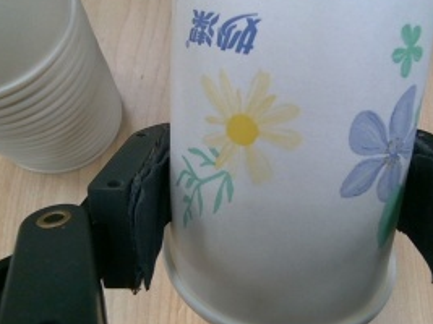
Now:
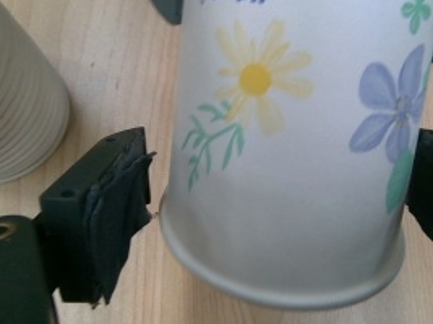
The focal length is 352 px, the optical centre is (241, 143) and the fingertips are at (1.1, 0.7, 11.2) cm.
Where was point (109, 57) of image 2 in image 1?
[156, 71]
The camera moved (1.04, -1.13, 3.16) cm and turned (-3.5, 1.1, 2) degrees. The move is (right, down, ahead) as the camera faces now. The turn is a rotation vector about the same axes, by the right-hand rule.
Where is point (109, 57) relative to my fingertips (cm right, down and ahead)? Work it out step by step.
Match in image 1: (156, 71)
Lens distortion: small
With the camera's turn undone = (156, 71) rotated by (3.5, -1.1, -2) degrees = (145, 51)
Shift in x = 145 − 109 = 36 px
Pixels from centre = 145 − 241 = -96 px
Depth = (focal length × move right − pixels from centre × move ahead) / shift = (352 × 1.04 − (-96) × 3.16) / 36 = (366.08 − (-303.36)) / 36 = 669.44 / 36 = 18.6 cm
Right of the camera = (x − centre x) × depth / focal length = (109 − 241) × 18.6 / 352 = -7.0 cm
Down from the camera = (y − centre y) × depth / focal length = (57 − 143) × 18.6 / 352 = -4.5 cm
Offset = (right, down, depth) − fingertips = (-7.0, -4.5, 18.6) − (1.1, 0.7, 11.2) = (-8.1, -5.2, 7.4) cm
If I closed now, would that point be between the fingertips? no
